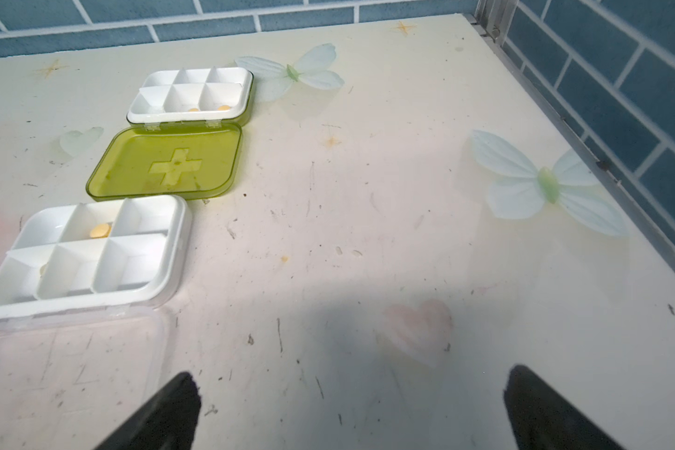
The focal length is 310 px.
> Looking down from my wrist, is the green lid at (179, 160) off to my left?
Yes.
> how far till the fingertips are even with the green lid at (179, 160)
160 mm.
